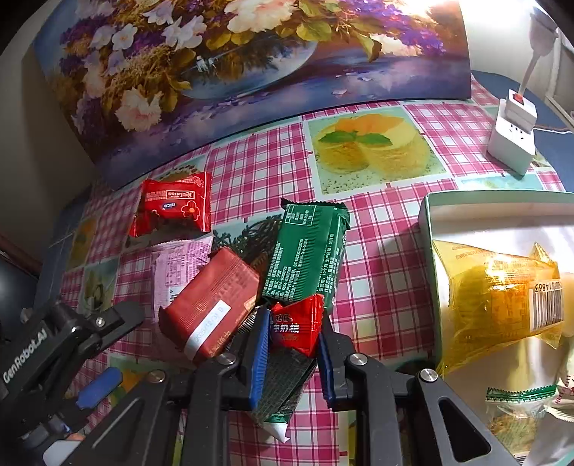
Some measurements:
depth of pixel [287, 102]: 247 mm
pixel [201, 127] or pixel [283, 229] farther away: pixel [201, 127]
d(pixel [283, 229], pixel [270, 272]): 30 mm
